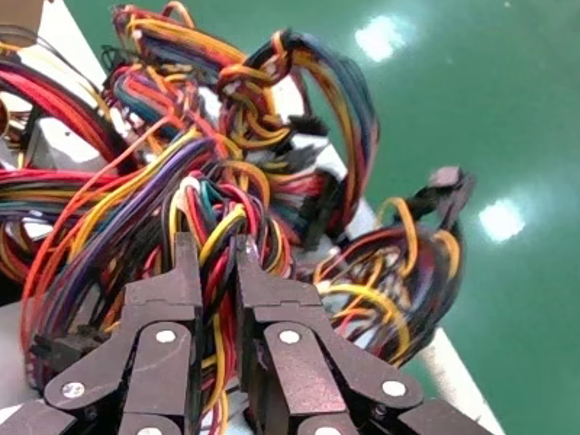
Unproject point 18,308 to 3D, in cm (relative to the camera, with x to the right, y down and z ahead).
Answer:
(-12.9, 4.3, 28.3)

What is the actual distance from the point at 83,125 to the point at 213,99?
0.089 meters

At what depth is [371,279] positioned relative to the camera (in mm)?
342

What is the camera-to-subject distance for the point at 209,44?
381 millimetres

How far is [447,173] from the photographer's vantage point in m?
0.460

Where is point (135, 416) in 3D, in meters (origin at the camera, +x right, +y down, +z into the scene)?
(-0.022, 0.029, 0.088)

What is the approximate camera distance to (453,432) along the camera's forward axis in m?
0.093

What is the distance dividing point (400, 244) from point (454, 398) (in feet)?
0.751

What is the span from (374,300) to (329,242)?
0.077 metres

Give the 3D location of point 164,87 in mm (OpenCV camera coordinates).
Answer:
(-64, -66, 319)

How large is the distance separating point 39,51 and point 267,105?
13.5 cm

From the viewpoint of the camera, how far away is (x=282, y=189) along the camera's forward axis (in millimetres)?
380

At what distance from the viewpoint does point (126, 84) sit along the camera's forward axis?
12.25 inches

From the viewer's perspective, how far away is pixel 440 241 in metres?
0.355

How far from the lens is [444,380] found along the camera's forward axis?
1.730 feet

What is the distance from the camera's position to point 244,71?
35.9cm
